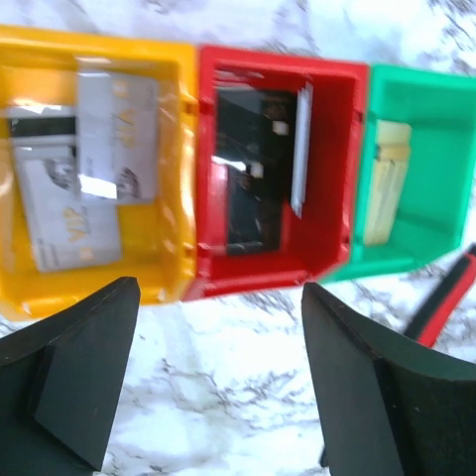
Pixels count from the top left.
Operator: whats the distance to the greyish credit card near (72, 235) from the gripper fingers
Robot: about 17.7 centimetres
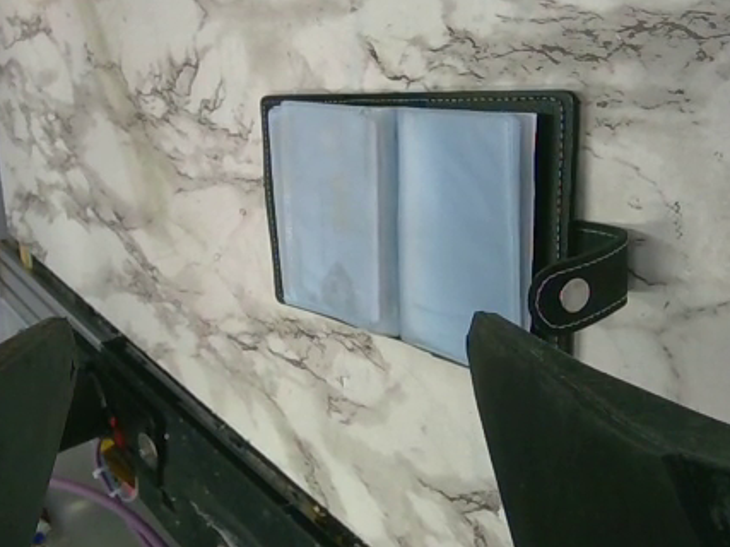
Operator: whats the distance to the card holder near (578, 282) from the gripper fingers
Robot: about 9.2 centimetres
